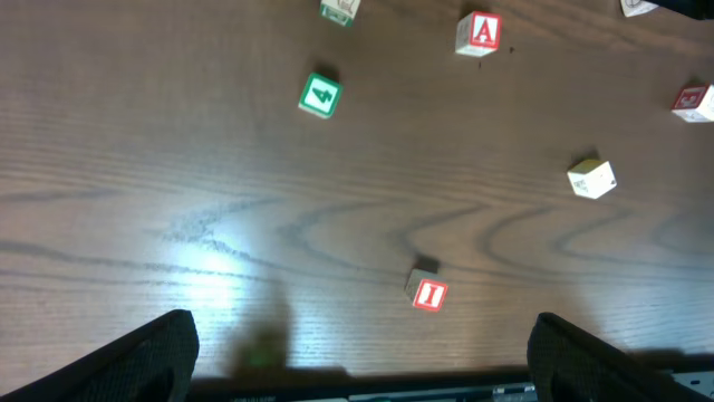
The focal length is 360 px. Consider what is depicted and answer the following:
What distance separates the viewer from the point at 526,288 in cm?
42.4

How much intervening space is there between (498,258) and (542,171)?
109 millimetres

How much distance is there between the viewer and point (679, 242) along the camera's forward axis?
45.7 cm

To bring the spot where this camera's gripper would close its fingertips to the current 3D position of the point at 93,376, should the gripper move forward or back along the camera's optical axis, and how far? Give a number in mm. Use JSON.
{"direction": "back", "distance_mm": 34}

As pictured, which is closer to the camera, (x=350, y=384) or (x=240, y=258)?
(x=240, y=258)

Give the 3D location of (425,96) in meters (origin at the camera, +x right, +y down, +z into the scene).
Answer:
(0.065, -0.105, 0.361)

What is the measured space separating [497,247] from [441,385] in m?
0.171

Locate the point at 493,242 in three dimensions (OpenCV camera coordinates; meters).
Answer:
(0.150, 0.046, 0.405)

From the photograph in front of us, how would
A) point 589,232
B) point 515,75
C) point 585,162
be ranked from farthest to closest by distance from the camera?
point 589,232 → point 585,162 → point 515,75

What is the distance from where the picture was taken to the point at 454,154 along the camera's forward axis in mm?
378

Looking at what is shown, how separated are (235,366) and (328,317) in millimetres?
107

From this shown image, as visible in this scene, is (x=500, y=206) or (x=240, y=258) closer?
(x=240, y=258)

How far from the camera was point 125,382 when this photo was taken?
0.225 ft

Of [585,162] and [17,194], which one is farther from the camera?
[585,162]

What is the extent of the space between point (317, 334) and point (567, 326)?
1.100 feet

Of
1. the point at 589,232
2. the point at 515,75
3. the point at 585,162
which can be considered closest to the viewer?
the point at 515,75

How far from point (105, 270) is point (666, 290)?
651 mm

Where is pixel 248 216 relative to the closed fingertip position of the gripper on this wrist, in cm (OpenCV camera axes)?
(-10.7, -2.0, 25.4)

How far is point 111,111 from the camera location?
0.311 meters

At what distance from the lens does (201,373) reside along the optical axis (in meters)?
0.367

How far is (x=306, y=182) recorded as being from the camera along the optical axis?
1.162ft

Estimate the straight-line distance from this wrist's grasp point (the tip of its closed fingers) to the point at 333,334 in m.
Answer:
0.313

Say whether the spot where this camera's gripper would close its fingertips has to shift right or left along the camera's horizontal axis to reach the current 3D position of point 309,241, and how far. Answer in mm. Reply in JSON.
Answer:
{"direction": "left", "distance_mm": 50}

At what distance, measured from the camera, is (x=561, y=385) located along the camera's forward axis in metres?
0.081

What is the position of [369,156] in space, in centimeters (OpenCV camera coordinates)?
(1.0, -4.4, 36.2)

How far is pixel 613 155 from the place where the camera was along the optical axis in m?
0.415

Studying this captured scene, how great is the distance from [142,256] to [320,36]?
0.864ft
